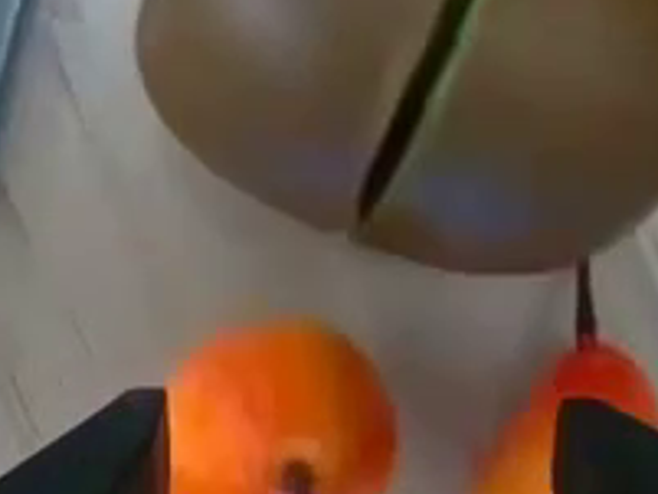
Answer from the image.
[request] how far away is point column 155, row 21 from the camera in this shot
[reply] 4.7 in from the camera.
[request] how far away is point column 355, row 224 from the camera in this shot
[reply] 4.8 in from the camera.
[request] how far away is point column 358, row 420 from the camera in this shot
[reply] 4.9 in from the camera.
[request] how far away is point column 63, row 485 from the camera in this shot
[reply] 3.2 in from the camera.
[request] how far away is point column 522, row 260 from the camera in this shot
[reply] 4.8 in from the camera.
[request] how far away is point column 558, row 237 from the camera in this shot
[reply] 4.7 in from the camera.
[request] Is point column 309, row 27 less than 7 in out from the lens? (Y/N)
[reply] Y
